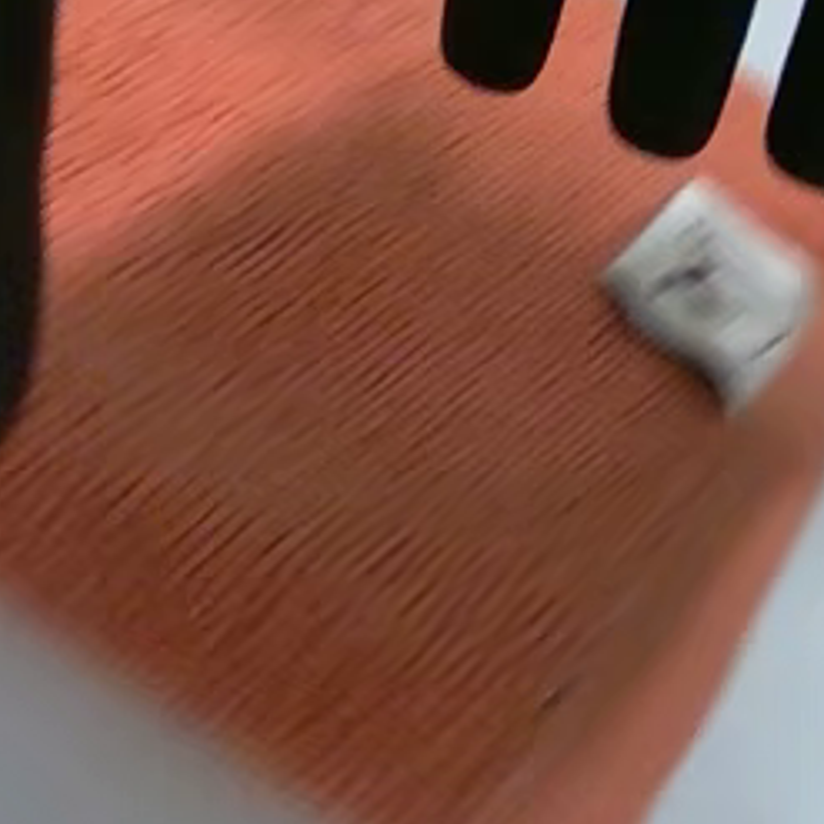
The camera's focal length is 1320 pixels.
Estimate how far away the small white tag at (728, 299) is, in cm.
25.0
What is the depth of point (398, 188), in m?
0.220
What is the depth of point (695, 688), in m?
0.190
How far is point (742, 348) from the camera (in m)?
0.241
